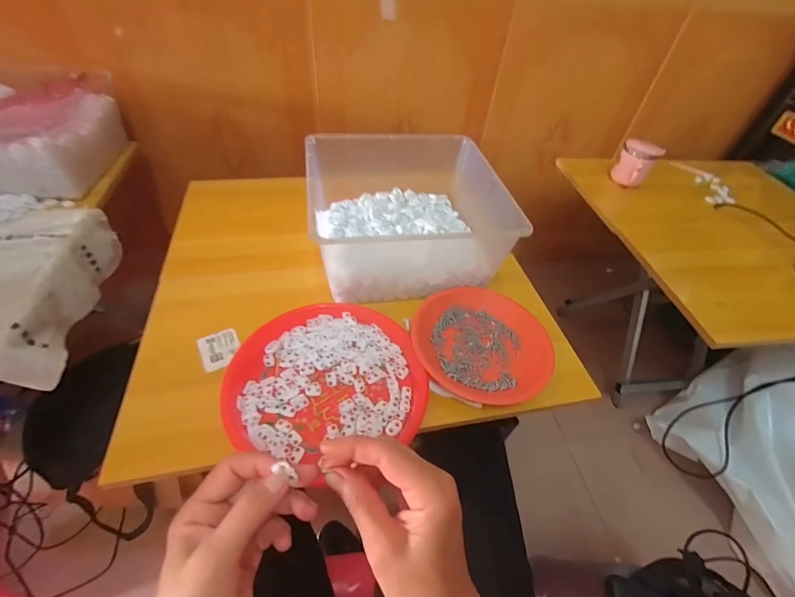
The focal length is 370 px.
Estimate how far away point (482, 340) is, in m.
0.512
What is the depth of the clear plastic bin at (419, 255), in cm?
62.0
